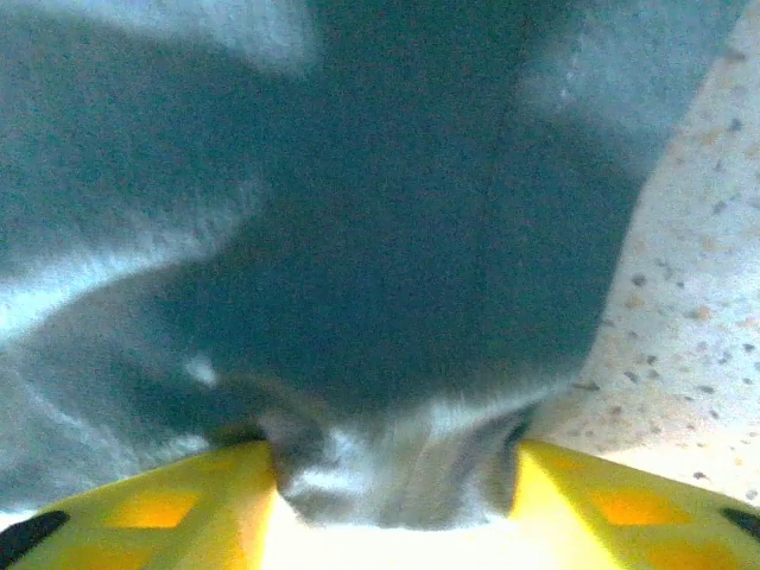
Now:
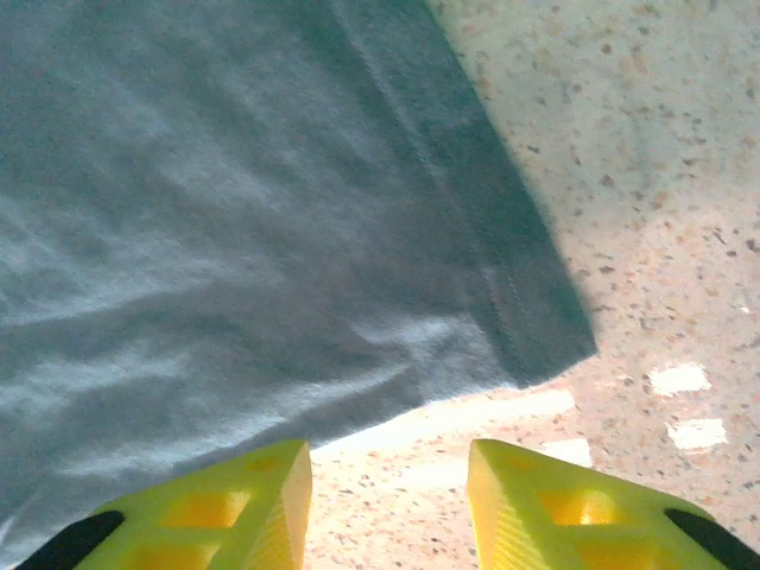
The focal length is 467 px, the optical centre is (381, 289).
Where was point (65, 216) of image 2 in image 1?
out of view
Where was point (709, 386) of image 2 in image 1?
out of view
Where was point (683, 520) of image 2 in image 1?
on the gripper
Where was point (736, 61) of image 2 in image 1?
out of view
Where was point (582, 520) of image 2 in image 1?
on the gripper
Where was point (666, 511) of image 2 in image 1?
on the gripper
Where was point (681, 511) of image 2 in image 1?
on the gripper
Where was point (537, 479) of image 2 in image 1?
on the gripper
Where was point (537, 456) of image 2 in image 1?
on the gripper
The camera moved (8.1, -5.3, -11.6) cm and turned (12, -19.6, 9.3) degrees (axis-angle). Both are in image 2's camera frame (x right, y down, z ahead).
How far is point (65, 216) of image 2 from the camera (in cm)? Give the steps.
Match in image 1: out of view, so can't triangulate
Estimated depth ≈ 17.3 cm
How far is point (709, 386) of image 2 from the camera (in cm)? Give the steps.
Match in image 1: out of view, so can't triangulate
Estimated depth ≈ 13.3 cm
